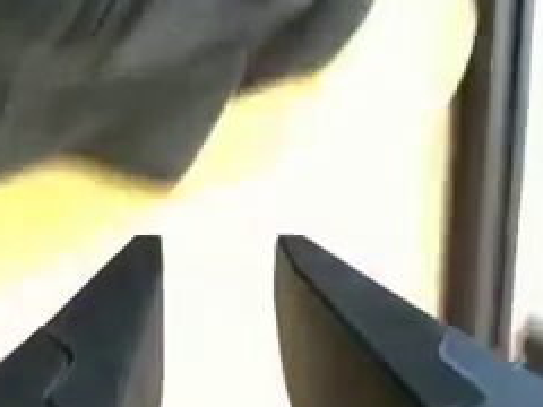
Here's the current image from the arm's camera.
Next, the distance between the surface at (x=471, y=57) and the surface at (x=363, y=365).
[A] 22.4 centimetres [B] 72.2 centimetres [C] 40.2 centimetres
A
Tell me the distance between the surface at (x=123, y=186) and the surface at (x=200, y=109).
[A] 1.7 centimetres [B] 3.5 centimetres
B
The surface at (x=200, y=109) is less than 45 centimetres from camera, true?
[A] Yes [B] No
A
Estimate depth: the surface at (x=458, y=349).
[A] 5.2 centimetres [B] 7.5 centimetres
B
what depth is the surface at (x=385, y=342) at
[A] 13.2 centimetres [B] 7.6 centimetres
B
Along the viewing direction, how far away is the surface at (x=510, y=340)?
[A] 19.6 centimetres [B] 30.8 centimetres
B
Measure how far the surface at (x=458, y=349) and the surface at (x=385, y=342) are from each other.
0.7 centimetres
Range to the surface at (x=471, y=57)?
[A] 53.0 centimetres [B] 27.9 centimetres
B
